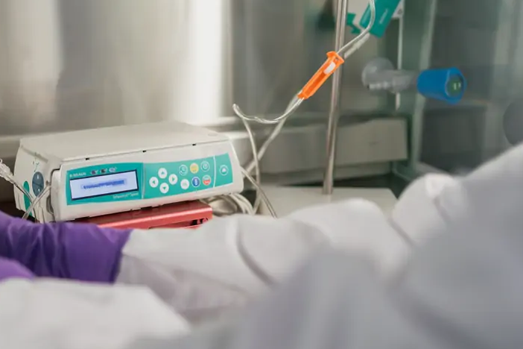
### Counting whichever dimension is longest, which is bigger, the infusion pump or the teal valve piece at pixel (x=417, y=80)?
infusion pump

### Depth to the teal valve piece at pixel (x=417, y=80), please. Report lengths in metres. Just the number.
1.45

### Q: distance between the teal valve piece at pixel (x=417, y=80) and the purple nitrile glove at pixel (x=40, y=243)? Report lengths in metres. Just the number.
0.55

